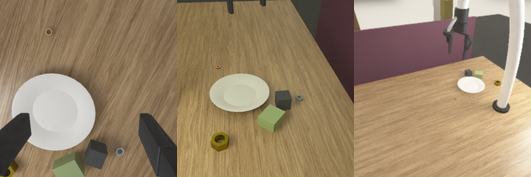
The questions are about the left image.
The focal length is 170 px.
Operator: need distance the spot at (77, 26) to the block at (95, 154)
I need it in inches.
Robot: 10.3
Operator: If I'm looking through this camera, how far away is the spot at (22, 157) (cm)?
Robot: 40.2
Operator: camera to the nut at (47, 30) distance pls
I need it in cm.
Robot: 32.2
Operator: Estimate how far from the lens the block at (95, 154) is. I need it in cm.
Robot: 35.4
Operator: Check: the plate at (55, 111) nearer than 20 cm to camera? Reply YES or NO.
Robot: NO
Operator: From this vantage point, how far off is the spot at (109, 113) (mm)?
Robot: 371
